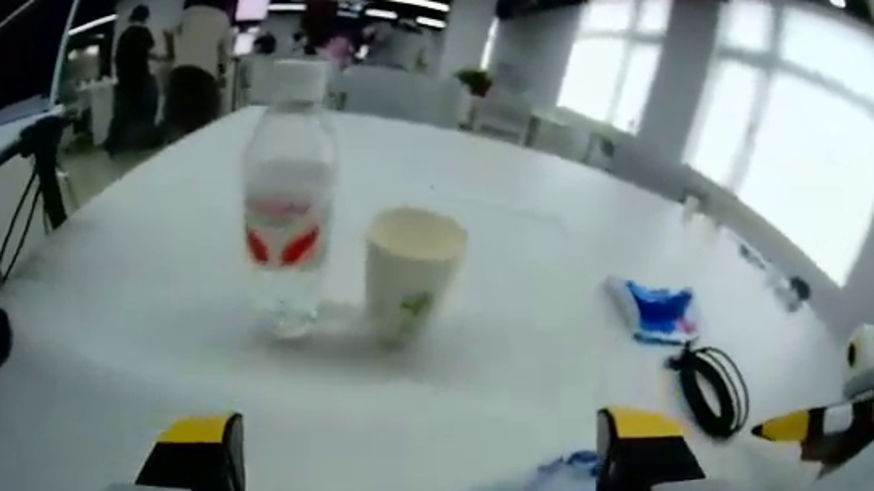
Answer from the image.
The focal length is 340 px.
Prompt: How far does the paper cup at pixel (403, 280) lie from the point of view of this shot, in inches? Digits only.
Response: 8.1

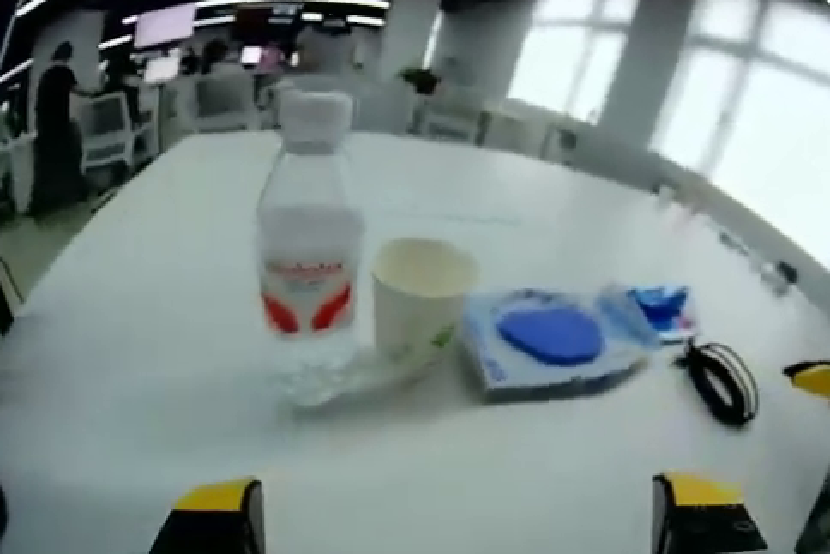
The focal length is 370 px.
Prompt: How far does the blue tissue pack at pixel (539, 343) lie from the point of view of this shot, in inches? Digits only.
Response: 11.9

